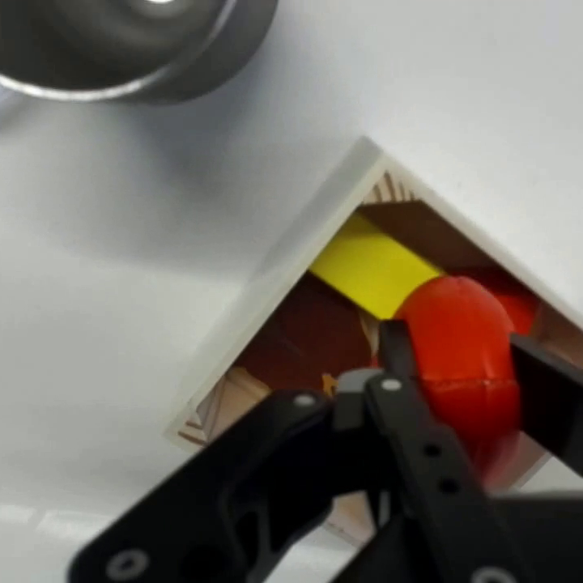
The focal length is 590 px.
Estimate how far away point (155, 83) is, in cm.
13.1
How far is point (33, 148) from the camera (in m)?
0.242
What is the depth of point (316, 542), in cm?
32.6
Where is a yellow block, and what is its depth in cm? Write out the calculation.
Position in the image: (372, 270)
Endpoints: (353, 302), (396, 241)
Apparent size = sqrt((396 - 353)^2 + (302 - 241)^2) = 75 px
Actual size ≈ 3.0 cm
Depth = focal length * actual size / apparent size = 590 * 3.0 / 75 = 23.6 cm
